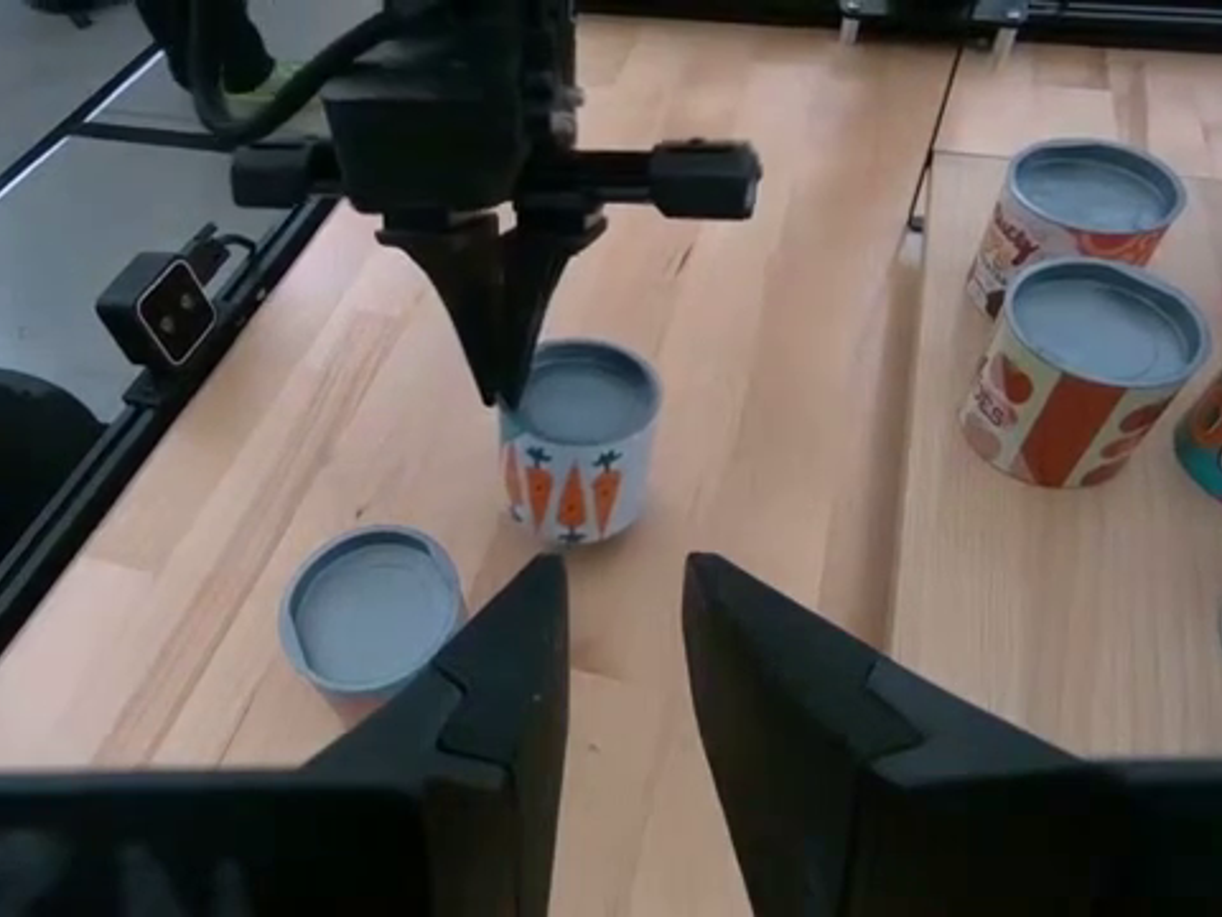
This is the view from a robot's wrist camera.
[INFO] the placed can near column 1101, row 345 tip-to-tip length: 8 cm
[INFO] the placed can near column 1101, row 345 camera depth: 28 cm
